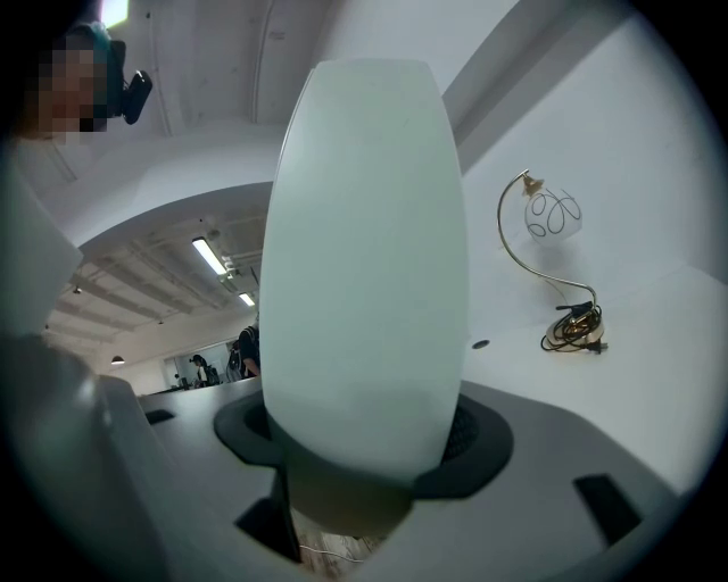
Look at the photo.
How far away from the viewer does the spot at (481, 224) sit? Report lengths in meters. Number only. 0.503
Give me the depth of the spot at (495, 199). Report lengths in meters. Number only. 0.435
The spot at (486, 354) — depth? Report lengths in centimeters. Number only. 52.4
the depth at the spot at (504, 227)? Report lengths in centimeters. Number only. 44.0
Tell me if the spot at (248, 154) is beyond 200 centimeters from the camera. no
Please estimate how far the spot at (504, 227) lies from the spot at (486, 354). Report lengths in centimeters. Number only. 44.0
